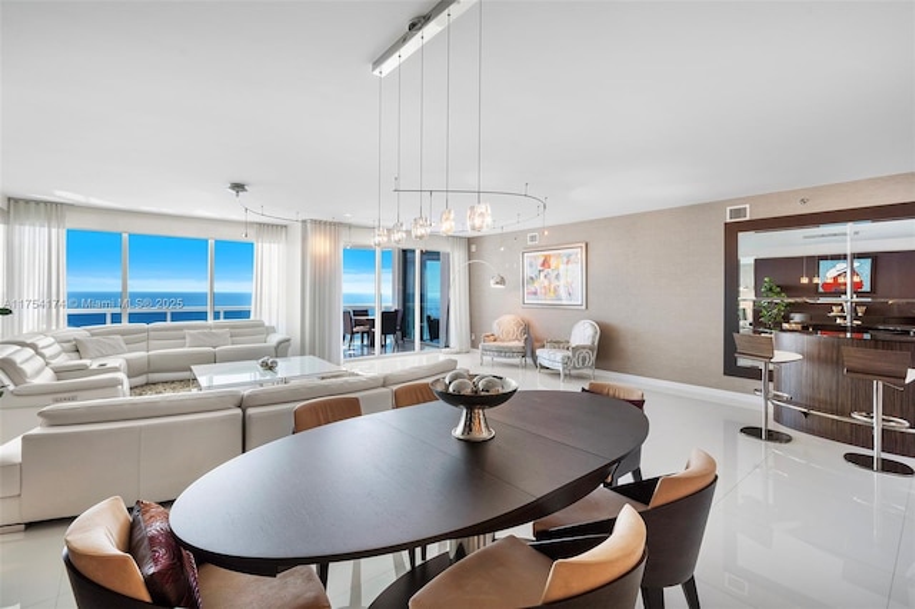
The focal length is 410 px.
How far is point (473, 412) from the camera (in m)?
1.799
